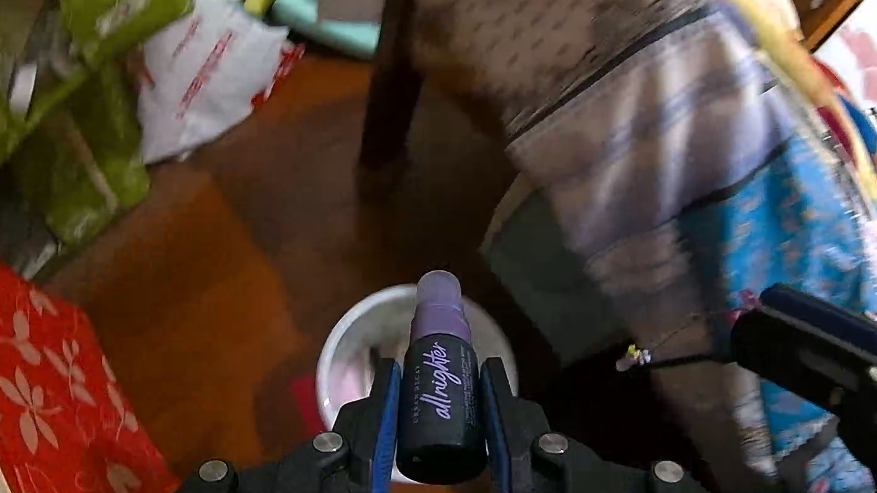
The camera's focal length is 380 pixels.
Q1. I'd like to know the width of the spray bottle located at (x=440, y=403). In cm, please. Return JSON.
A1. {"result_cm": 2.3}

